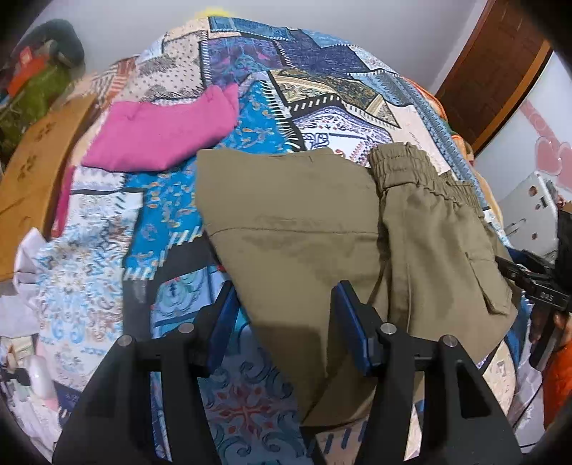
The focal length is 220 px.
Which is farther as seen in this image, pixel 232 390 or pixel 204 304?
pixel 204 304

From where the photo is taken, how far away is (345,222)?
0.451 feet

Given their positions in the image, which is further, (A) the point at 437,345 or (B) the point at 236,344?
(B) the point at 236,344

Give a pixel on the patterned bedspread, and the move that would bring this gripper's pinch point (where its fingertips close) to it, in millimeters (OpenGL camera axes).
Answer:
(172, 215), offset (-109, 49, -57)

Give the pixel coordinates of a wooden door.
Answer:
(490, 72)

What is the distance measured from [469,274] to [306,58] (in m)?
0.568

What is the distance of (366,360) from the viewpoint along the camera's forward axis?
63 millimetres

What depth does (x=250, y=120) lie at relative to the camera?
0.250 meters

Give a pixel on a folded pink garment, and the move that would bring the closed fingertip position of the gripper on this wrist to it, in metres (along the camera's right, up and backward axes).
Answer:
[161,136], offset (-0.184, 0.172, -0.131)

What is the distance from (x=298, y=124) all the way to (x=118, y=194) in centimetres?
24.0

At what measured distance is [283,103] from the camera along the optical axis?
0.261m

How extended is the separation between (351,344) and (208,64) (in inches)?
22.40

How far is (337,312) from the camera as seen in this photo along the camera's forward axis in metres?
0.105

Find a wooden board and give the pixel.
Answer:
(32, 172)

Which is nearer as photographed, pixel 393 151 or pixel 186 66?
pixel 393 151

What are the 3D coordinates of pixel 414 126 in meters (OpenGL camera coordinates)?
(0.261, 0.214, -0.359)

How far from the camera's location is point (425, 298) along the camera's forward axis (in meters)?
0.103

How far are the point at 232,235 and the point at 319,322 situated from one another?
0.065 metres

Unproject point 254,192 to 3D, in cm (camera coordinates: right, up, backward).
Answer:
(-2.0, 2.3, -13.1)

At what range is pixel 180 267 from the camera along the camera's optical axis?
0.145 m

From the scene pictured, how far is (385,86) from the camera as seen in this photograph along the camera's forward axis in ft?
1.320
